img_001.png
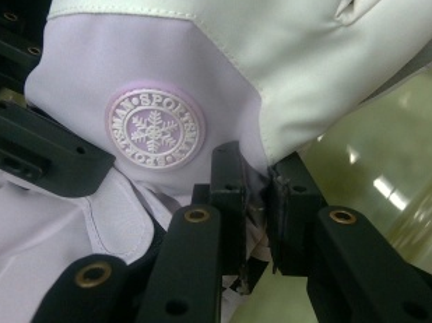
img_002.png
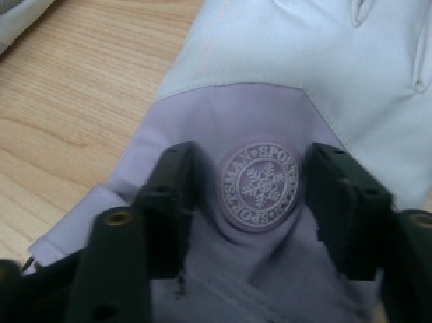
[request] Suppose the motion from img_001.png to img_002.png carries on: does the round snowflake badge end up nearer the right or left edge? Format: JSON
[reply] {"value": "right"}
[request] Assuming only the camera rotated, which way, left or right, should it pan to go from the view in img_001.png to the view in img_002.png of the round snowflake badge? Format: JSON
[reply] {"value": "left"}
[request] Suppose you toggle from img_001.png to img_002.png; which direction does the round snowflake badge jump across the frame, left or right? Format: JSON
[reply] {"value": "right"}
